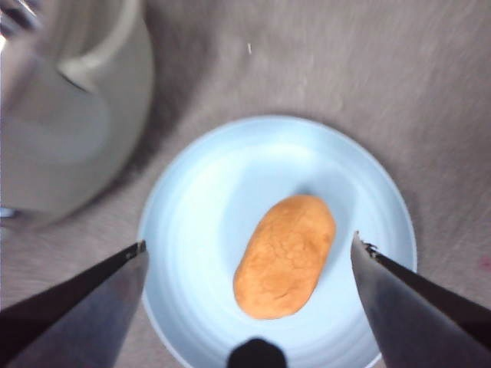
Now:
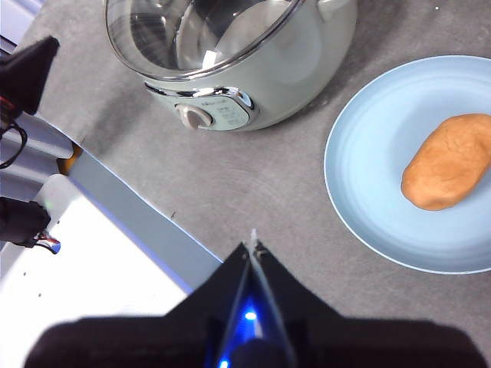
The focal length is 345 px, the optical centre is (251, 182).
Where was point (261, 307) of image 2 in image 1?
on the gripper
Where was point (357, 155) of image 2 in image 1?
[183, 245]
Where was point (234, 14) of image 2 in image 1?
out of view
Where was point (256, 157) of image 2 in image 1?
[52, 258]
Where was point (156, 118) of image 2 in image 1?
out of view
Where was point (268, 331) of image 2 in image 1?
on the gripper
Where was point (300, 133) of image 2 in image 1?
[108, 218]
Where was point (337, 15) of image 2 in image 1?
[109, 82]
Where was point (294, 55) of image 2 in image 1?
[52, 147]
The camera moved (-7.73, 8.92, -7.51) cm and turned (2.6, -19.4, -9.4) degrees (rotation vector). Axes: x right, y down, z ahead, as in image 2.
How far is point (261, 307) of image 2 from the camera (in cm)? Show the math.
Same point in image 1: it moves with the camera, so can't triangulate
Estimated depth ≈ 9.8 cm
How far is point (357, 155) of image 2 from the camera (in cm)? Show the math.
Same point in image 1: (183, 245)
Lens distortion: small
Without the rotation = (183, 245) rotated by (-2.6, 19.4, 9.4) degrees = (290, 258)
Disparity in y = 258 - 155 = 103 px
Pixels from centre = 258 - 182 = 76 px
Depth = (focal length · move down - pixels from centre · move ahead) / disparity = (345 · 8.92 - 76 · (-7.51)) / 103 = (3077.4 - (-570.76)) / 103 = 3648.16 / 103 = 35.4 cm
